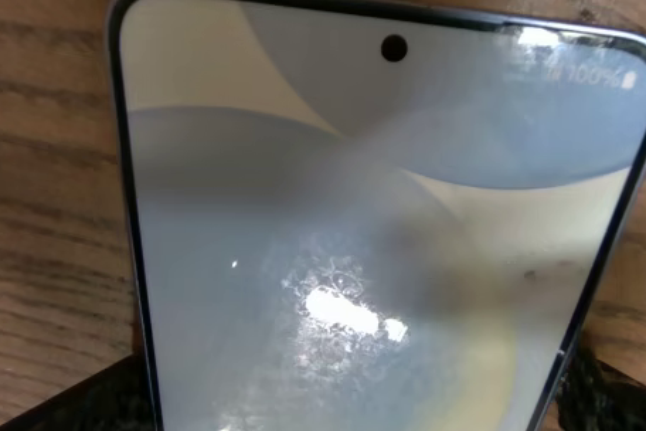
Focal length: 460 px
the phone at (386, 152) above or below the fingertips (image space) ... above
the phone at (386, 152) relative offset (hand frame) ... right by 0.2 in, up by 2.0 in, back by 0.2 in
